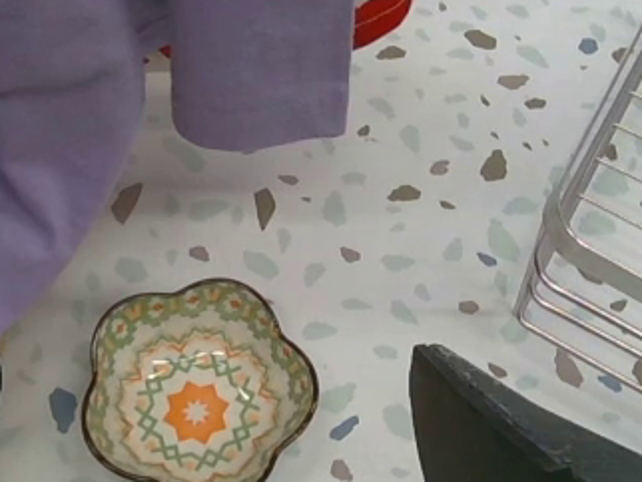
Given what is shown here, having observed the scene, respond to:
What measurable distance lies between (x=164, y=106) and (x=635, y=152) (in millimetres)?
279

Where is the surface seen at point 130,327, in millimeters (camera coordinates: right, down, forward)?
(-86, 39, 345)

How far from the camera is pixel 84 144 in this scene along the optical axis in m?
0.266

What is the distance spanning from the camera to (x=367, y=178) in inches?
17.33

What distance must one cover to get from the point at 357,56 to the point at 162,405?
254 mm

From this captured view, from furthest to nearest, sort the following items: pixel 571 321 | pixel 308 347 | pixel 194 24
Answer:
pixel 571 321 → pixel 308 347 → pixel 194 24

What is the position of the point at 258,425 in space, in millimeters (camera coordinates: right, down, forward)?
(-29, 83, 348)

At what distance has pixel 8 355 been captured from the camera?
0.356 m

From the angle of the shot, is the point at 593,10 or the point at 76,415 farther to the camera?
the point at 593,10

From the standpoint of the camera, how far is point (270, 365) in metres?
0.351

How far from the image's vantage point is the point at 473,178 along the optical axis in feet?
1.477

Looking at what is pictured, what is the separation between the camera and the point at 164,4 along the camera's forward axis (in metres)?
0.257

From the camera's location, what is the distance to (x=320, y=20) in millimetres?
249

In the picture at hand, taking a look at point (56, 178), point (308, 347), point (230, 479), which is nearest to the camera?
point (56, 178)

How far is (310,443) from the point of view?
0.357 m

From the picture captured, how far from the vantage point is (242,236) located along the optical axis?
0.409 metres

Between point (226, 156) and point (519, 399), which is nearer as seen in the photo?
point (519, 399)

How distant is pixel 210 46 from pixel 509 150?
0.844 feet

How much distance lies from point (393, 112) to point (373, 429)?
19.5 cm

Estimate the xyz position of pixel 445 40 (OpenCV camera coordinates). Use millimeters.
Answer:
(79, -129, 506)

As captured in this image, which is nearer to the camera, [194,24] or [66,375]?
[194,24]

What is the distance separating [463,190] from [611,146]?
0.101m

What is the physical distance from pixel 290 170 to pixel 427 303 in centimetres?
10.6
